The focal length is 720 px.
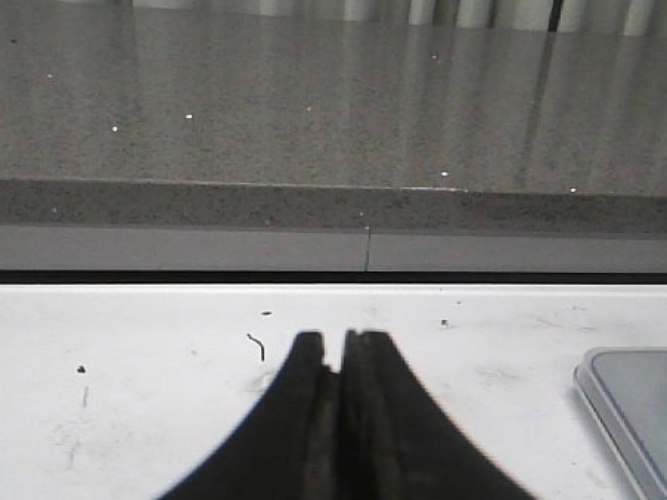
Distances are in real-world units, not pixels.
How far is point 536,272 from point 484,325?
92 mm

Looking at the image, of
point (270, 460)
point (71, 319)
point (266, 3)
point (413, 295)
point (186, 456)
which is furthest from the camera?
point (266, 3)

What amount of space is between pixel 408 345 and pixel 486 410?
0.084 m

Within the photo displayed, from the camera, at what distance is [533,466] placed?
0.467 meters

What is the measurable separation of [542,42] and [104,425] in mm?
874

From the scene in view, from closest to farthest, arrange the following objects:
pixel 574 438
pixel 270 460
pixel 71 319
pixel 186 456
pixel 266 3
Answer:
pixel 270 460
pixel 186 456
pixel 574 438
pixel 71 319
pixel 266 3

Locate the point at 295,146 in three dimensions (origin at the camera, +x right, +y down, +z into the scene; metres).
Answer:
(-0.034, -0.094, 0.654)

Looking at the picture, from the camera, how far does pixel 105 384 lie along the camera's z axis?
1.669 ft

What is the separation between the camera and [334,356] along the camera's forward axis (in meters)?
0.553

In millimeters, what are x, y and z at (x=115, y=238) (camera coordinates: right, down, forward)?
(-178, -10, 597)

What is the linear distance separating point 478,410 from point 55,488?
274mm

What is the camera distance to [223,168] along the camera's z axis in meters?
0.603

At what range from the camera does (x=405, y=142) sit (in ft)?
2.240

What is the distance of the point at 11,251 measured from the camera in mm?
597

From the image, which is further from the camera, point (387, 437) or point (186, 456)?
point (186, 456)

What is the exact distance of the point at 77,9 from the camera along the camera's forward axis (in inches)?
41.02

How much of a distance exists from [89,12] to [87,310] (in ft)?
2.034

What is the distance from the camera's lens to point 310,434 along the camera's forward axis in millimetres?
88

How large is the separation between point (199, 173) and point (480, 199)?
0.765ft

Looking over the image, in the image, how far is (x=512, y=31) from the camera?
3.729 feet

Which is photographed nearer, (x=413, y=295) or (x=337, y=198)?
(x=337, y=198)

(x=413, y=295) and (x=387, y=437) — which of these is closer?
(x=387, y=437)

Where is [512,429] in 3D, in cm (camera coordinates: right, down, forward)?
(12.1, 12.1, 49.3)
